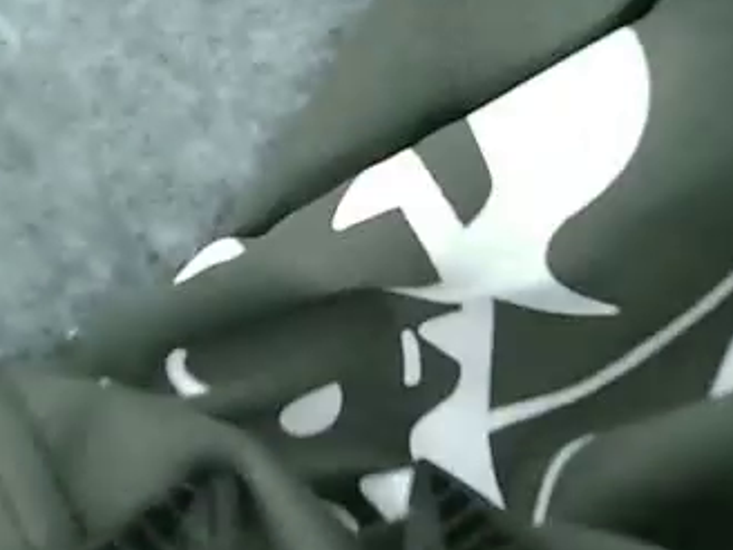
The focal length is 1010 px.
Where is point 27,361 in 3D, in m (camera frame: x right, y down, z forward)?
(-0.056, 0.014, 0.165)

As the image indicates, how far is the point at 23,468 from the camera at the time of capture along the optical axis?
127mm

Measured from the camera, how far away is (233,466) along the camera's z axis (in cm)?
12.6

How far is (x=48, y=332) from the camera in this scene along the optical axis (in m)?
0.163

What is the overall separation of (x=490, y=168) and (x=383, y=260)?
18mm

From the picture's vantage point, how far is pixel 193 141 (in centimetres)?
15.3

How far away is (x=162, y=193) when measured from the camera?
15.6 centimetres

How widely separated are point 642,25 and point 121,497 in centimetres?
8.9

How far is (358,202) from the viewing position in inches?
5.17

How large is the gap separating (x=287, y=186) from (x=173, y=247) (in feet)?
0.078

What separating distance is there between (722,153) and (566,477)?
5.1 cm

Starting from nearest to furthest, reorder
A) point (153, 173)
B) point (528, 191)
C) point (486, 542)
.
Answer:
point (486, 542) < point (528, 191) < point (153, 173)

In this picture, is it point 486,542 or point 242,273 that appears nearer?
point 486,542

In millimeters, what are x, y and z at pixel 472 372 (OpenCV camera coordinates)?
(16, 14, 149)

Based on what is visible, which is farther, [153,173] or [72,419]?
[153,173]

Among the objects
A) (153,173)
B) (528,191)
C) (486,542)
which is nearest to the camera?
(486,542)

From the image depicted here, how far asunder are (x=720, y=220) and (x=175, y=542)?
0.259 ft

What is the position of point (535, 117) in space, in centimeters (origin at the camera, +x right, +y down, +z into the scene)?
(2.1, -2.0, 13.1)

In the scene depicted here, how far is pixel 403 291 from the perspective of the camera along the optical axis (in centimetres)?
14.2

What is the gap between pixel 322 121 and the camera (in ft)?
0.471

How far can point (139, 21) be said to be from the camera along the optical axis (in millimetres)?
146

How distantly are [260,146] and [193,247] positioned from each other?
0.064 ft
